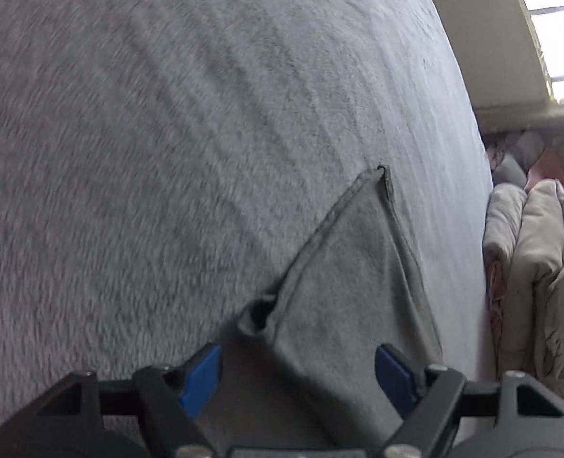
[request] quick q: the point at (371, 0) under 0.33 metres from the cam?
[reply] No.
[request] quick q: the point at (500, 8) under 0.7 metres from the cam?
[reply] No.
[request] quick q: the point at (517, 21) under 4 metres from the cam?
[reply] Yes.
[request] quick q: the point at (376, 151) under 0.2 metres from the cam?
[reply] No.
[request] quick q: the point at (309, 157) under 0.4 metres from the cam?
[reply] Yes.
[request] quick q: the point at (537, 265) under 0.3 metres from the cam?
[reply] No.
